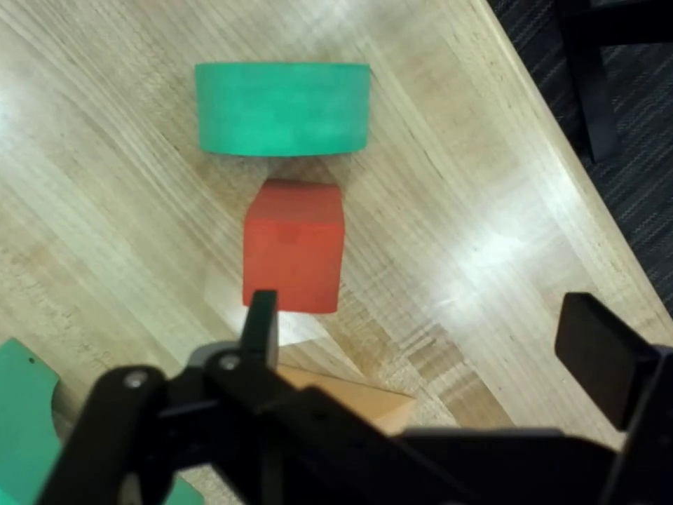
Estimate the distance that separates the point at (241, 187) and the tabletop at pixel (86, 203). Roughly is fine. 8 cm.
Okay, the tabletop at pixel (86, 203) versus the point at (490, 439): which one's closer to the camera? The point at (490, 439).
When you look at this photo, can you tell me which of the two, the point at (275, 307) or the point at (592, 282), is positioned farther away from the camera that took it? The point at (592, 282).
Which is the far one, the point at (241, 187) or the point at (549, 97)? The point at (549, 97).
